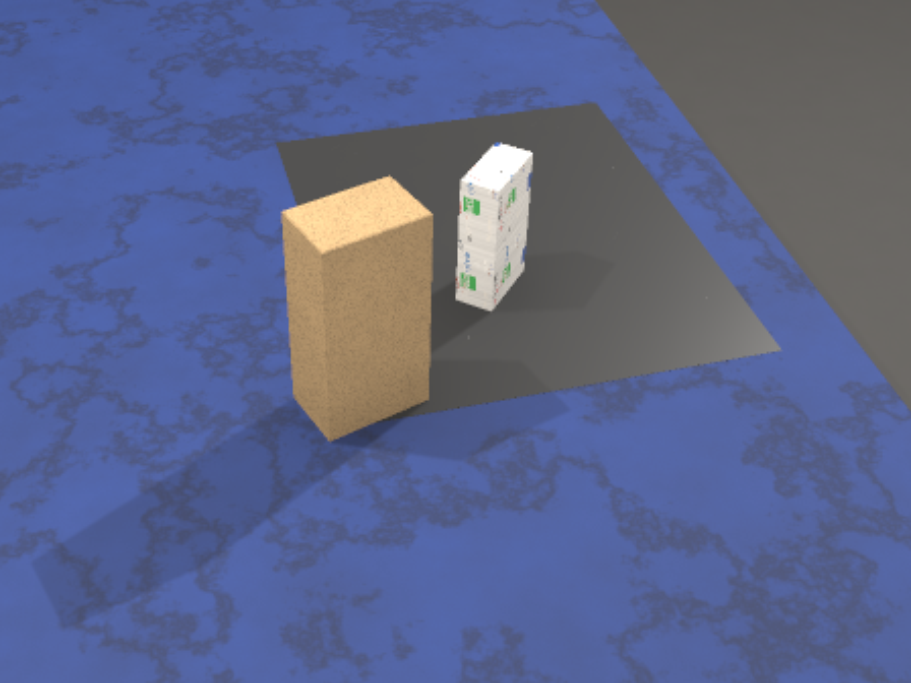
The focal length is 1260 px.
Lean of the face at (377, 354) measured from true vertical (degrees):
0
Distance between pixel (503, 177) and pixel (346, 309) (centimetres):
15.2
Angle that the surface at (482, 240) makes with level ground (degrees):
90
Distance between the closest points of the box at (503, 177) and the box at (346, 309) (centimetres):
7.0
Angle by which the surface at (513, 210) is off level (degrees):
90
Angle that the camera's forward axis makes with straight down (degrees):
50
